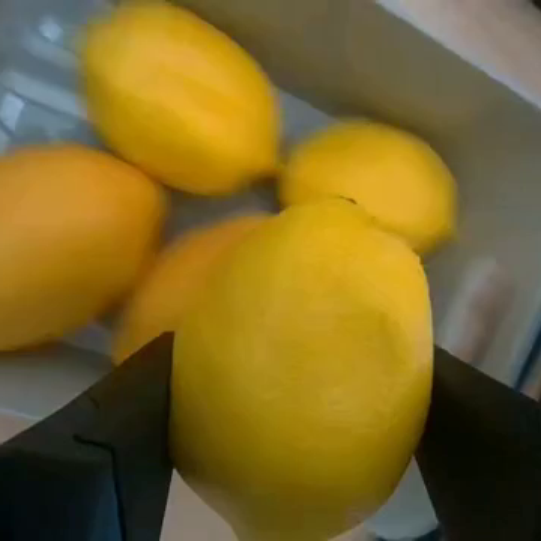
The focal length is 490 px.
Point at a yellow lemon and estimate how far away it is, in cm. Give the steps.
Pixel: (184, 113)
Endpoints: (84, 39), (275, 158)
Size in the image = √((275 - 84)² + (158 - 39)²) = 225 px
True size ≈ 6.6 cm
Distance from the camera = focal length · true size / size in the image = 490 · 6.6 / 225 = 14.4 cm
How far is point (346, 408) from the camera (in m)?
0.076
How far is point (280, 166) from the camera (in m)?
0.164
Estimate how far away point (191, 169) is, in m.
0.150
